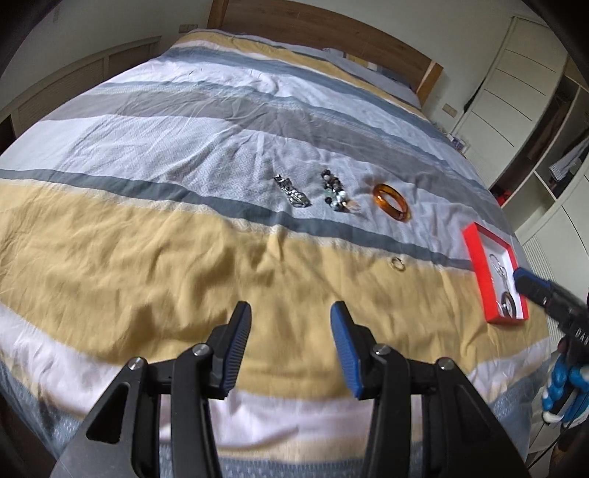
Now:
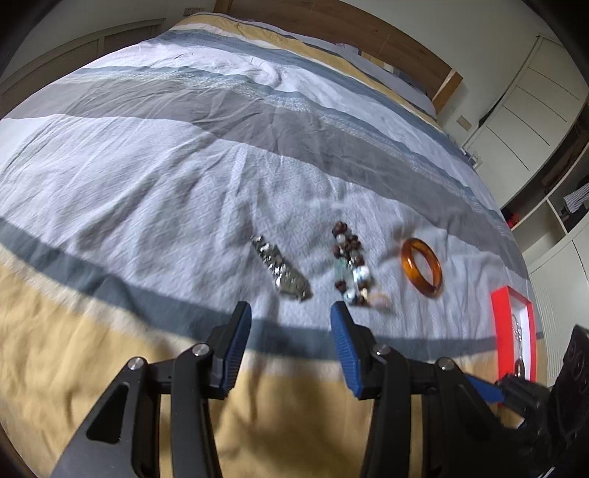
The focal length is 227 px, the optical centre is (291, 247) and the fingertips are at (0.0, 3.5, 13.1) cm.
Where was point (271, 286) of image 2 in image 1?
[287, 200]
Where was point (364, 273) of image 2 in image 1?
[343, 194]
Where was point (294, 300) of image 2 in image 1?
[301, 206]
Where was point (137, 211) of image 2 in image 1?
[204, 163]
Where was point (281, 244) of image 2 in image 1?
[291, 179]
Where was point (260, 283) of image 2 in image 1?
[280, 197]
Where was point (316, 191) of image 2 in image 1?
[310, 156]
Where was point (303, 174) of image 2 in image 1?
[301, 147]
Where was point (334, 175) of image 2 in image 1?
[321, 148]
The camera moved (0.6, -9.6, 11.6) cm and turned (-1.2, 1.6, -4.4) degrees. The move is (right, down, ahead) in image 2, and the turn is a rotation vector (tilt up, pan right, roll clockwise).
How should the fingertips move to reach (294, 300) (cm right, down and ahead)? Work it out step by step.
Same point in image 1: (301, 206)
Lens distortion: small
Without the rotation = (301, 206) rotated by (1.2, -1.6, 4.4) degrees = (298, 202)
Disparity in y = 202 − 300 = -98 px
Pixels from centre = 202 − 247 = -45 px
Depth = (focal length × move down − pixels from centre × move ahead) / disparity = (227 × (-9.6) − (-45) × 11.6) / (-98) = (-2179.2 − (-522)) / (-98) = -1657.2 / (-98) = 16.9 cm
Right of the camera = (x − centre x) × depth / focal length = (294 − 291) × 16.9 / 227 = 0.2 cm
Down from the camera = (y − centre y) × depth / focal length = (300 − 247) × 16.9 / 227 = 3.9 cm
From the fingertips = (right, down, depth) − fingertips = (0.2, 3.9, 16.9) − (0.0, 3.5, 13.1) = (0.2, 0.4, 3.8) cm
Between the fingers? no
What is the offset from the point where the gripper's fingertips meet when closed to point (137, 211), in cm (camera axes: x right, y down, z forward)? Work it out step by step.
Same point in image 1: (204, 163)
Lens distortion: too large to triangulate
Depth ≈ 14.3 cm
Right of the camera ≈ -11.8 cm
Down from the camera ≈ -2.8 cm
From the fingertips = (right, down, depth) − fingertips = (-11.8, -2.8, 14.3) − (0.0, 3.5, 13.1) = (-11.8, -6.3, 1.2) cm
Between the fingers? no
